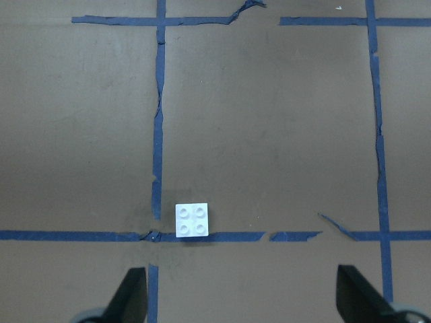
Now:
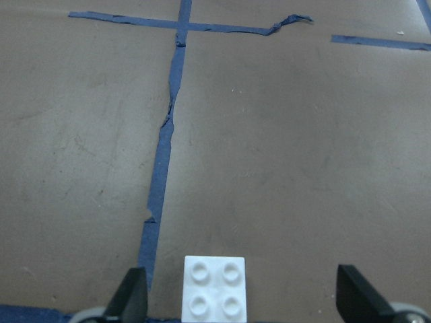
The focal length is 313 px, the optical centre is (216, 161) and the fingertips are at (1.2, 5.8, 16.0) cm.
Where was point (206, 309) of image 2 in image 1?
[188, 230]
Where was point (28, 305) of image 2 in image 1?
[99, 231]
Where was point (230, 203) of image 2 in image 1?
[201, 167]
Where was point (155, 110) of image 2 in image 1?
[149, 104]
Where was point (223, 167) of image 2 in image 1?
[196, 143]
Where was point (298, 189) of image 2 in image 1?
[244, 155]
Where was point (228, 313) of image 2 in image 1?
[198, 232]
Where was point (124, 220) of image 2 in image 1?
[140, 183]
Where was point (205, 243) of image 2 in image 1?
[187, 192]
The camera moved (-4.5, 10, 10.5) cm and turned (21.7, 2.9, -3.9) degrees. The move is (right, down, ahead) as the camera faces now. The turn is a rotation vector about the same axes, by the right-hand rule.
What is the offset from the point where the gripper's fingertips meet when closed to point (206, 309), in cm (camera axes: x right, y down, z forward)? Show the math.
Match in image 1: (188, 230)
Lens distortion: small
Corrected for the turn = (188, 230) rotated by (-21.7, -2.9, 3.9) degrees = (155, 371)
Parallax in y = 371 - 309 = 62 px
Pixels from centre = 371 - 161 = 210 px
Depth = (focal length * move down - pixels from centre * move ahead) / parallax = (313 * 10 - 210 * 10.5) / 62 = (3130 - 2205) / 62 = 925 / 62 = 14.9 cm
Right of the camera = (x - centre x) * depth / focal length = (206 - 216) * 14.9 / 313 = -0.5 cm
Down from the camera = (y - centre y) * depth / focal length = (309 - 161) * 14.9 / 313 = 7.0 cm
From the fingertips = (right, down, depth) - fingertips = (-0.5, 7.0, 14.9) - (1.2, 5.8, 16.0) = (-1.7, 1.2, -1.1) cm
Is that point where the fingertips would close? maybe
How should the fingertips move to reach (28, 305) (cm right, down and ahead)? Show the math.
Match in image 1: (99, 231)
Lens distortion: small
Corrected for the turn = (99, 231) rotated by (-21.7, -2.9, 3.9) degrees = (48, 367)
Parallax in y = 367 - 305 = 62 px
Pixels from centre = 367 - 161 = 206 px
Depth = (focal length * move down - pixels from centre * move ahead) / parallax = (313 * 10 - 206 * 10.5) / 62 = (3130 - 2163) / 62 = 967 / 62 = 15.6 cm
Right of the camera = (x - centre x) * depth / focal length = (28 - 216) * 15.6 / 313 = -9.4 cm
Down from the camera = (y - centre y) * depth / focal length = (305 - 161) * 15.6 / 313 = 7.2 cm
From the fingertips = (right, down, depth) - fingertips = (-9.4, 7.2, 15.6) - (1.2, 5.8, 16.0) = (-10.6, 1.4, -0.4) cm
Is that point where the fingertips would close? no
